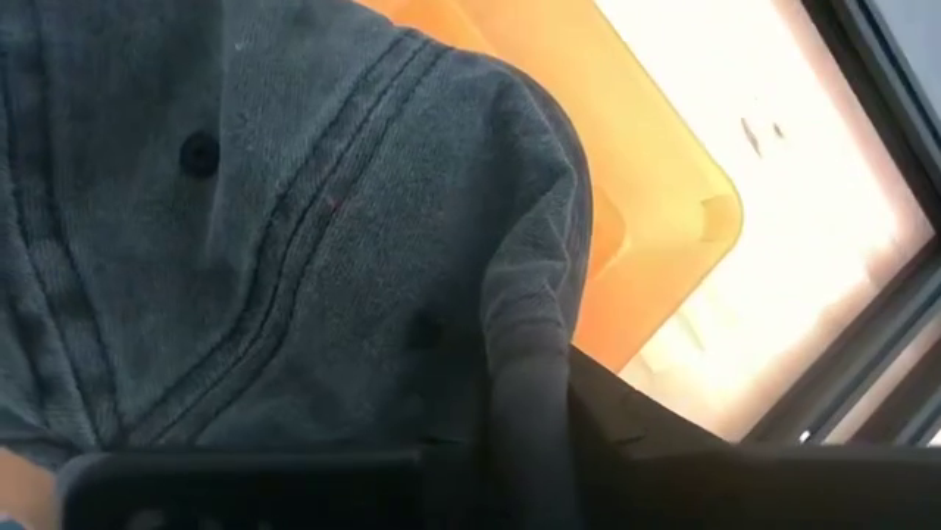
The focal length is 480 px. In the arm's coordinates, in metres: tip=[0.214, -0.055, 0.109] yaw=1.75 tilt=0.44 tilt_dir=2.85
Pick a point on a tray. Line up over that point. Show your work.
Tray: pixel (647, 221)
Going straight down, the gripper lands at: (433, 313)
Offset right in the image ≈ 0.095 m
Offset up in the image ≈ 0.044 m
Image right, in the arm's axes = (cos(yaw), sin(yaw)) = (cos(1.75), sin(1.75)) = (-0.178, 0.984)
Image up, in the arm's axes = (-sin(yaw), cos(yaw)) = (-0.984, -0.178)
Move = offset right × image right + offset up × image up = 0.095 × (-0.178, 0.984) + 0.044 × (-0.984, -0.178) = (-0.060, 0.086) m
Target = tip + move = (0.214, -0.055) + (-0.060, 0.086) = (0.154, 0.031) m
Length of the move = √((-0.060)² + 0.086²) = 0.105 m
Already lined up (within 0.02 m)? 0.105 ≥ 0.02, so no
